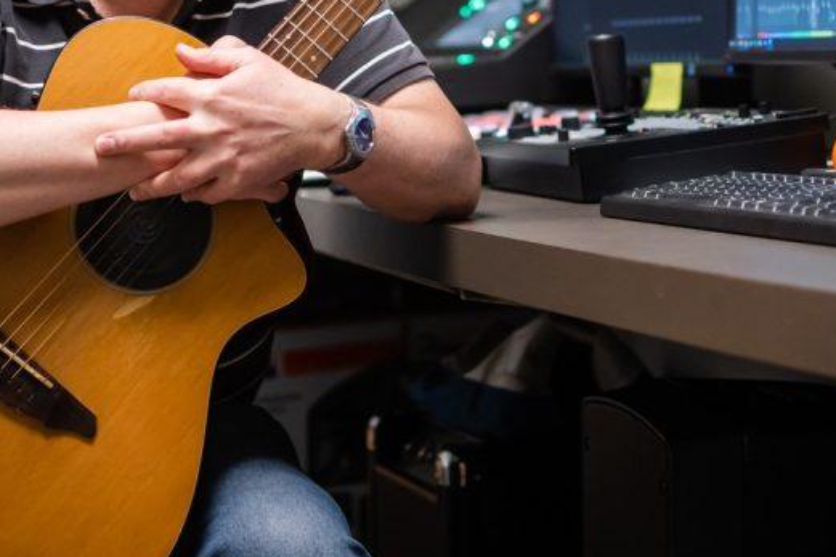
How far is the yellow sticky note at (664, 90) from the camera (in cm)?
210.7
